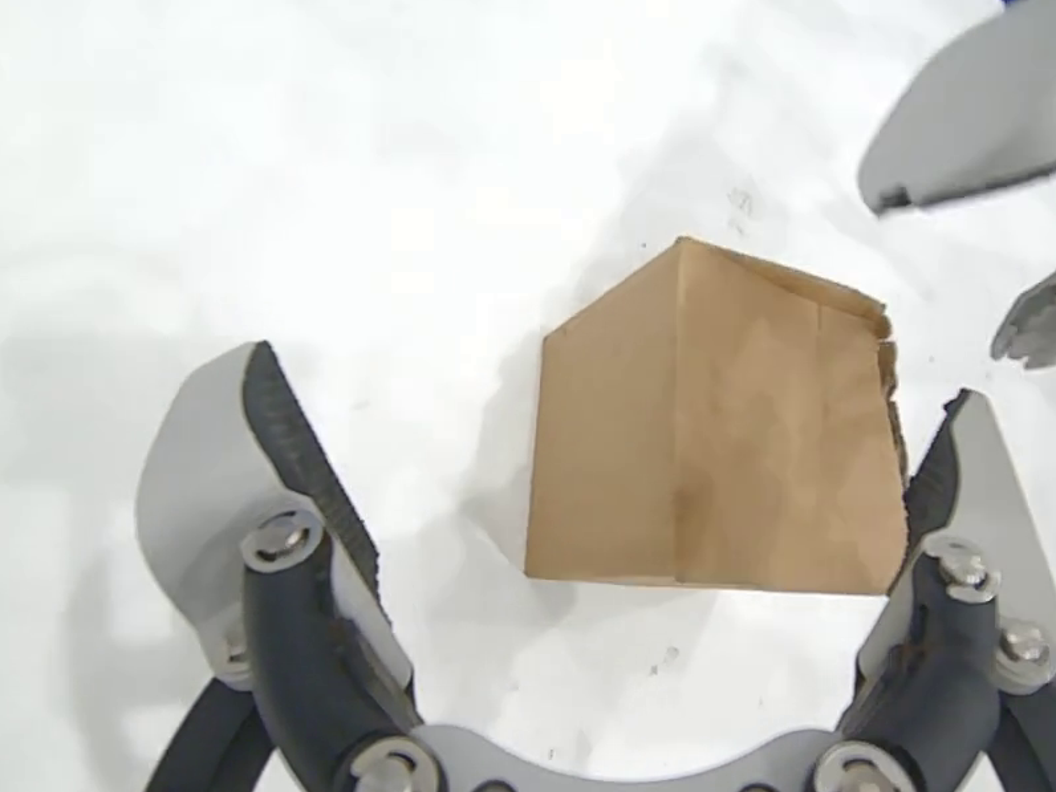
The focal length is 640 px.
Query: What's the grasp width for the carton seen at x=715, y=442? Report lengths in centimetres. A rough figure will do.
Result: ~11 cm
